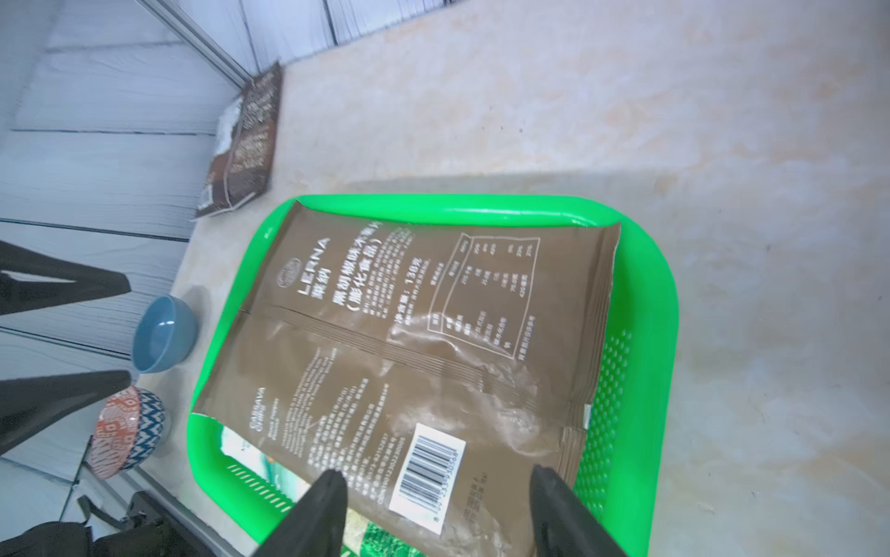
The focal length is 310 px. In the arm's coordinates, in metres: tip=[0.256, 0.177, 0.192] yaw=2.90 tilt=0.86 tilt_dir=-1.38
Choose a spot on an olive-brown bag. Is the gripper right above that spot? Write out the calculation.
Olive-brown bag: pixel (409, 347)
Going straight down, the gripper lands at: (513, 441)
Gap right in the picture ≈ -0.062 m
Gap up in the picture ≈ 0.051 m
Picture right, in the arm's axes = (cos(yaw), sin(yaw)) = (cos(2.90), sin(2.90)) = (-0.971, 0.239)
Picture up, in the arm's axes = (-sin(yaw), cos(yaw)) = (-0.239, -0.971)
Move = gap right * picture right + gap up * picture up = -0.062 * (-0.971, 0.239) + 0.051 * (-0.239, -0.971) = (0.048, -0.064) m
Goal = tip + move = (0.256, 0.177) + (0.048, -0.064) = (0.304, 0.113) m
Length of the move = sqrt(0.048^2 + (-0.064)^2) = 0.080 m
Lined up (within 0.02 m)? 0.080 >= 0.02, so no
